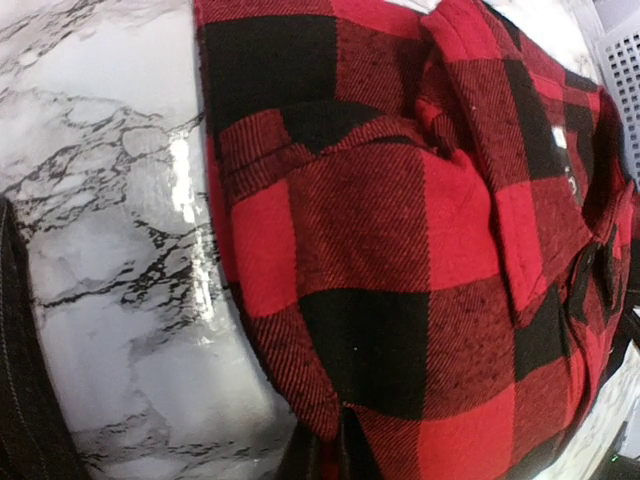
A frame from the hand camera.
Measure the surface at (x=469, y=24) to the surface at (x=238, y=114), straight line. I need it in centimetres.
around 7.8 centimetres
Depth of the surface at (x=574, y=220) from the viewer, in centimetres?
around 10.3 centimetres
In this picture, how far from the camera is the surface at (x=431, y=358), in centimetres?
around 8.0 centimetres
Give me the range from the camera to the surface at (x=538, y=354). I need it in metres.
around 0.097 metres
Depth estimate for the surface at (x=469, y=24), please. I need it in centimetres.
around 8.5 centimetres
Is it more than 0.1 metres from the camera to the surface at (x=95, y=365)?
no
